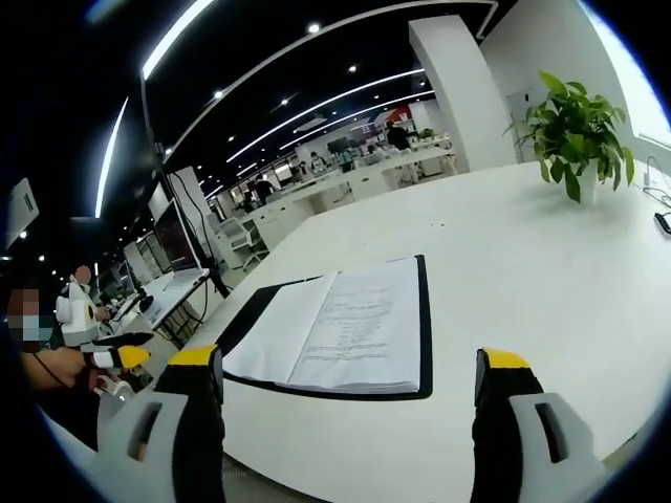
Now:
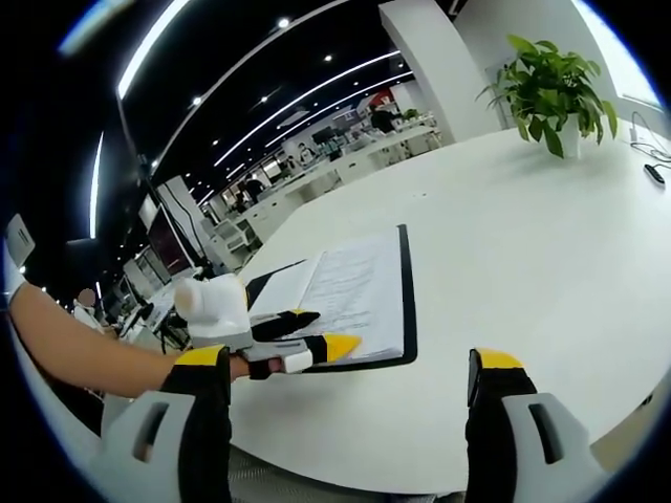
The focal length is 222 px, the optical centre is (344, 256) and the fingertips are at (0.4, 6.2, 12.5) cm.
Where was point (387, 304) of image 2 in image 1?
[405, 337]
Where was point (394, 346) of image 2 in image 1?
[410, 380]
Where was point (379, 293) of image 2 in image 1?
[397, 326]
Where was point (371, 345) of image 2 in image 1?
[387, 377]
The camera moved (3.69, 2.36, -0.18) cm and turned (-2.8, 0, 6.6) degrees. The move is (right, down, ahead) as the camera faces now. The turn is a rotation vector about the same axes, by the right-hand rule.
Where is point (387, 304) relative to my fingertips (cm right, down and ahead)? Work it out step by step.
Match in image 1: (405, 337)
Lens distortion: too large to triangulate
Depth ~ 28.6 cm
Right of the camera ~ 5.7 cm
Down from the camera ~ 6.4 cm
Offset = (right, down, depth) - fingertips = (5.7, 6.4, 28.6) - (0.4, 6.2, 12.5) = (5.3, 0.2, 16.1) cm
Is that point where the fingertips would close? no
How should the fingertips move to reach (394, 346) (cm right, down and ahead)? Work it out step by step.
Match in image 1: (410, 380)
Lens distortion: too large to triangulate
Depth ~ 22.5 cm
Right of the camera ~ 5.6 cm
Down from the camera ~ 9.9 cm
Offset = (right, down, depth) - fingertips = (5.6, 9.9, 22.5) - (0.4, 6.2, 12.5) = (5.2, 3.7, 10.0) cm
Is that point where the fingertips would close? no
